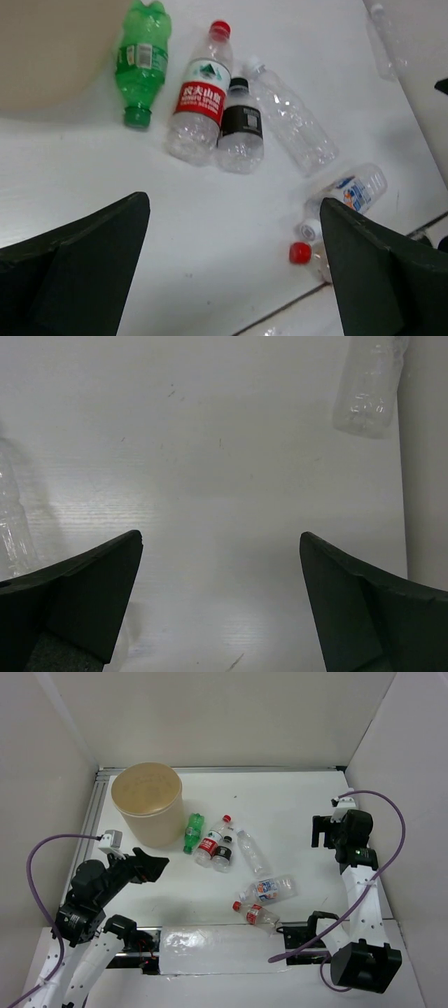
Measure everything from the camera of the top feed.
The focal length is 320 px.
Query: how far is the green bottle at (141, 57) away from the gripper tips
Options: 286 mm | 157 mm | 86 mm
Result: 286 mm
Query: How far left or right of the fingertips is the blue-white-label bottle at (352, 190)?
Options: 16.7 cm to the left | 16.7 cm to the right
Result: 16.7 cm to the right
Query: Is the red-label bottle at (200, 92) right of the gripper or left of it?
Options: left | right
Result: left
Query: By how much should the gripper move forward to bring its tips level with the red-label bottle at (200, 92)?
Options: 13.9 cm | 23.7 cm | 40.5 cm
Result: 23.7 cm
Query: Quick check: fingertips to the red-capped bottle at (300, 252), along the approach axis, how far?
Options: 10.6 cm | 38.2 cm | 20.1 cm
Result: 10.6 cm
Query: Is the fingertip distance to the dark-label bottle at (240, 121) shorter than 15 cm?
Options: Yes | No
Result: No
